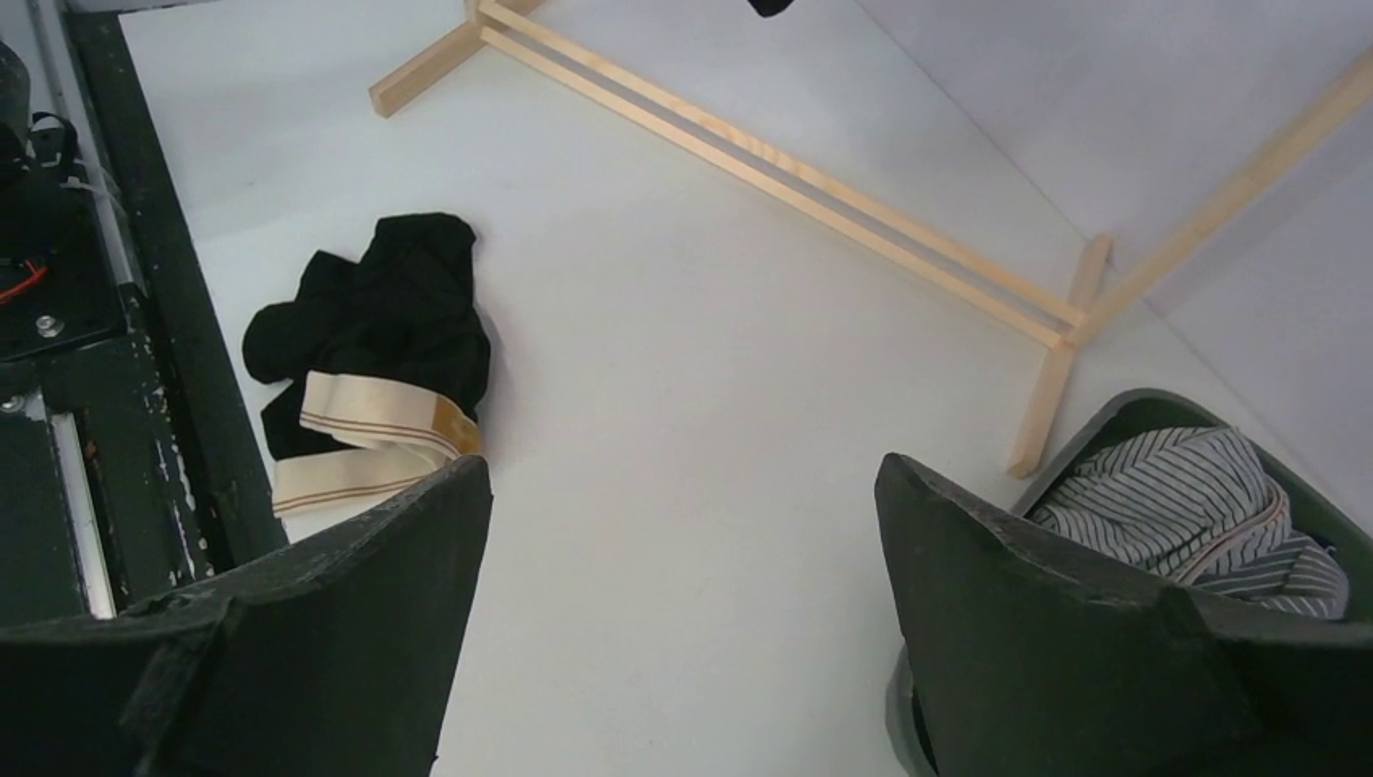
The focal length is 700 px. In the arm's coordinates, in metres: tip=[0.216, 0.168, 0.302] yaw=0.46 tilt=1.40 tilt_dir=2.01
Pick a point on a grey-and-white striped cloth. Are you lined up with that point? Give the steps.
Grey-and-white striped cloth: pixel (1169, 502)
Spot straight below the gripper: (629, 664)
Gap right in the image ≈ 0.310 m
Gap up in the image ≈ 0.081 m
Image right, in the arm's axes = (cos(yaw), sin(yaw)) = (cos(0.46), sin(0.46)) = (0.896, 0.444)
Image up, in the arm's axes = (-sin(yaw), cos(yaw)) = (-0.444, 0.896)
Move = gap right · image right + gap up · image up = 0.310 · (0.896, 0.444) + 0.081 · (-0.444, 0.896) = (0.242, 0.210) m
Target = tip + move = (0.216, 0.168) + (0.242, 0.210) = (0.458, 0.378) m
Distance to move = √(0.242² + 0.210²) = 0.320 m
Lined up (within 0.02 m)? 0.320 ≥ 0.02, so no
